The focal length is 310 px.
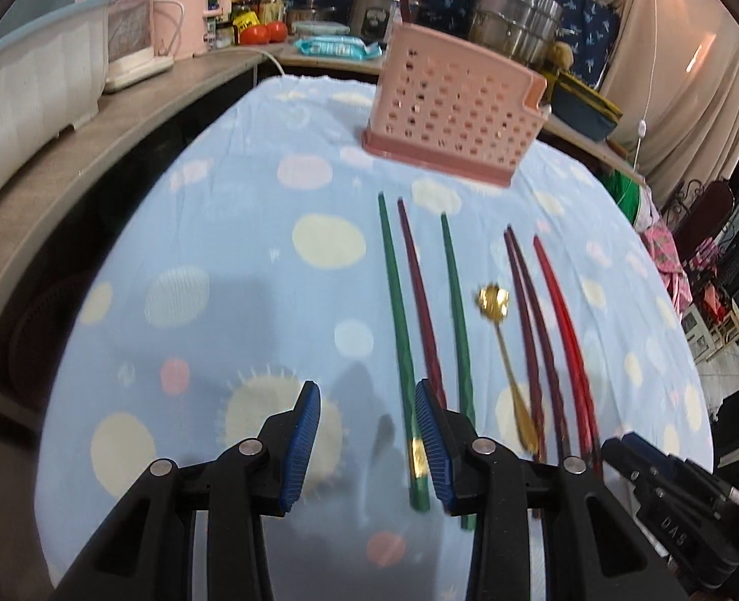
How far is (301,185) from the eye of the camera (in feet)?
0.816

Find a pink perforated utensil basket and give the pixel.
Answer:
[454,122]

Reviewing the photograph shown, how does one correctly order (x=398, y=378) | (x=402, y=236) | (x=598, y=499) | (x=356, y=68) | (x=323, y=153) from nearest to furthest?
(x=598, y=499)
(x=398, y=378)
(x=402, y=236)
(x=323, y=153)
(x=356, y=68)

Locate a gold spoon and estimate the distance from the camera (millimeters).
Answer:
[505, 352], 196 millimeters

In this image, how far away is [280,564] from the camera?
0.102 meters

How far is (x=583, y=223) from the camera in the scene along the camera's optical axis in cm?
33.7

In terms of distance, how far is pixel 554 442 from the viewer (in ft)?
0.532

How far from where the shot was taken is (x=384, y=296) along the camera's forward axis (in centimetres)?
20.2

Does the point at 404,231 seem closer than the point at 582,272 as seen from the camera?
Yes

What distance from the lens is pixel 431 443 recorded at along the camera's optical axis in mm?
91

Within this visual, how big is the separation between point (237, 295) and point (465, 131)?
26.6 cm

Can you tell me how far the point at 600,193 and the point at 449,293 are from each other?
0.496 metres

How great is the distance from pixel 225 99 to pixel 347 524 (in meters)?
0.563

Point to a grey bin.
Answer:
(22, 94)

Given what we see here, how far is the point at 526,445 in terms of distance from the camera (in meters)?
0.159

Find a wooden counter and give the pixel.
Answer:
(52, 150)

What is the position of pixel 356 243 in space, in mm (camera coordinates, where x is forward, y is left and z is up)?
(224, 9, 42)

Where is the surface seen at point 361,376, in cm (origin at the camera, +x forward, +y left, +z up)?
(16.7, 0.4, -4.2)

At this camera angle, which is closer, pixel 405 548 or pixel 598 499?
pixel 598 499

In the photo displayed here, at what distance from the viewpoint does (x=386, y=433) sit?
0.499 ft
